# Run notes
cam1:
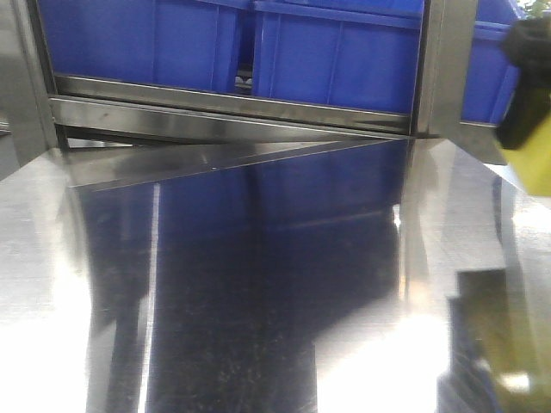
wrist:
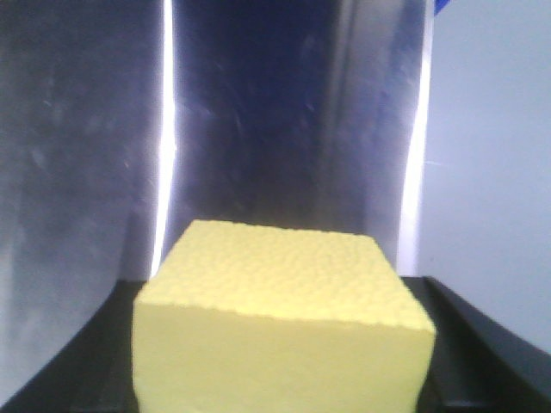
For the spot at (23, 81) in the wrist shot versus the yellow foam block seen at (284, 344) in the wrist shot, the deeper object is the spot at (23, 81) in the wrist shot.
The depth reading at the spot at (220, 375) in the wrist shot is 7cm.
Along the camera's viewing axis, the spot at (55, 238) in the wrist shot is 22cm out.
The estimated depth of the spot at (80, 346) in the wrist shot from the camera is 9cm.
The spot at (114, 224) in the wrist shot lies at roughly 22cm from the camera.
